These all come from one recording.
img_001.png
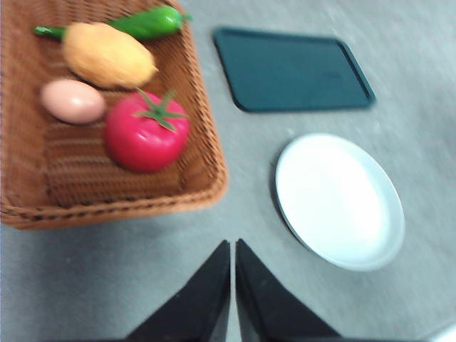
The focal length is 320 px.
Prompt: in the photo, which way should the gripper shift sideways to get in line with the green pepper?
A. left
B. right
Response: A

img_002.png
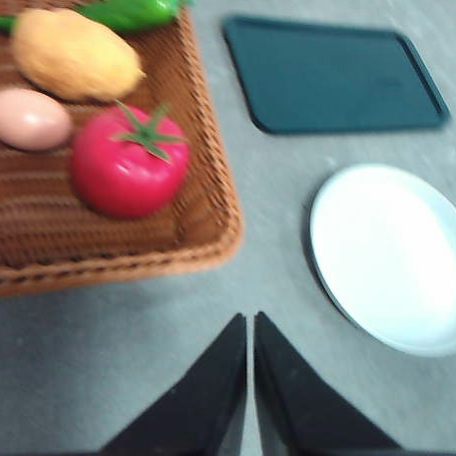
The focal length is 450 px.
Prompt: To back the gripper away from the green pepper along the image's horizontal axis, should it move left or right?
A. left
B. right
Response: B

